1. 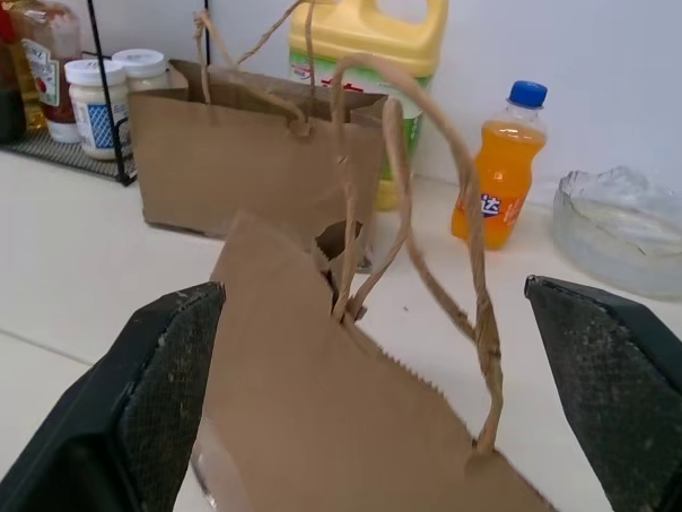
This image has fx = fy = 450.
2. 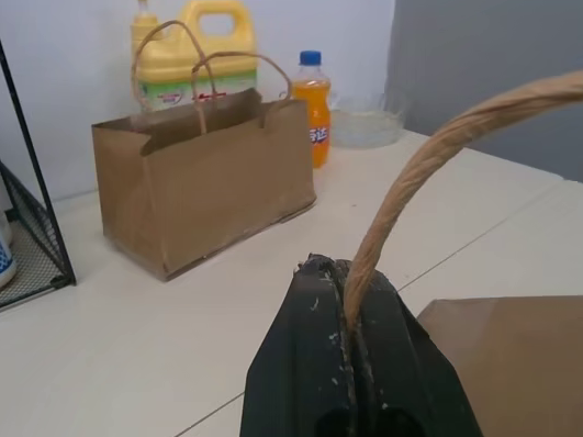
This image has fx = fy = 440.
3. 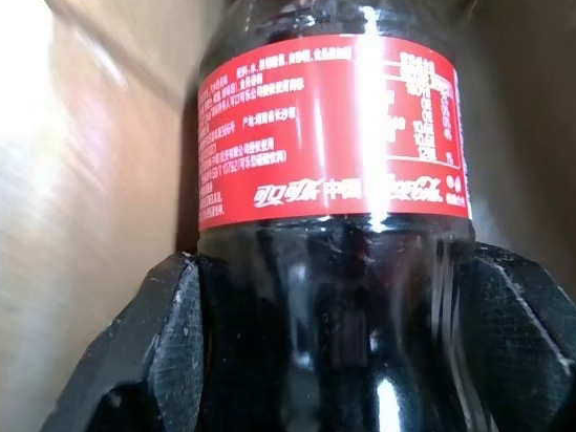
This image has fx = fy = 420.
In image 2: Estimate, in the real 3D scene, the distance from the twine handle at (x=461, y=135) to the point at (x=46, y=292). 42.5 cm
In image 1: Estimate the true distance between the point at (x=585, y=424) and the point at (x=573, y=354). It's about 1.3 cm.
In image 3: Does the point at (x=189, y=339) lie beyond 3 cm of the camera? yep
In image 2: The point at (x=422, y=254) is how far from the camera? Approximately 44.3 cm.
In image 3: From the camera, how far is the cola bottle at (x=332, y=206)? Close to 7.4 cm.
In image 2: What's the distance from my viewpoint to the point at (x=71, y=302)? It's 38.3 cm away.
